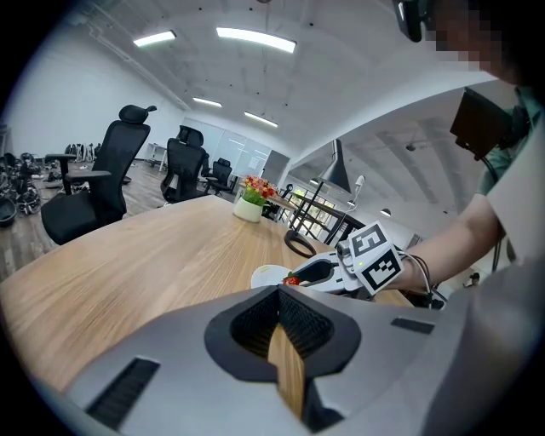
Depth of pixel x=381, y=171 from the viewer, in centimetres? Tell me briefly. -> Around 415.0 centimetres.
Is there a strawberry in view? -> Yep.
